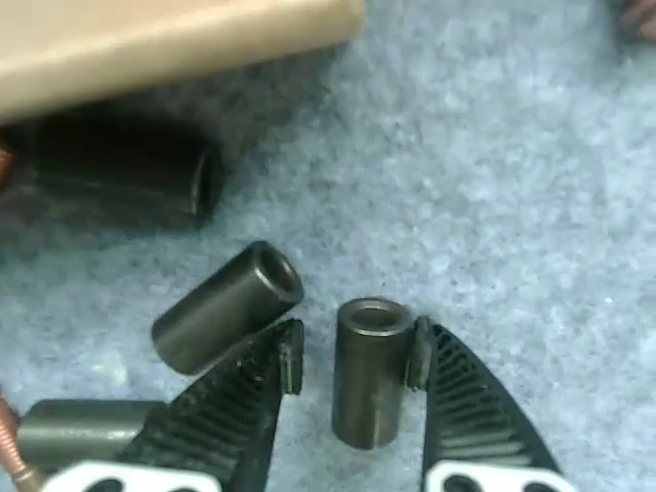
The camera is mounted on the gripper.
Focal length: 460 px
### Based on this photo, what's the distance between the black sleeve @ 371,379 and point 432,190? Write numbers in words.
two inches

### Please estimate how far point 467,188 lies from point 443,282. Write numbers in words.
one inch

### how far is it point 618,333 to point 138,119
Write numbers in words.
five inches

### Quick one: depth of the black sleeve @ 371,379? Write numbers in words.
four inches

### From this vantage point, how far off is point 138,119? Write numbers in words.
four inches

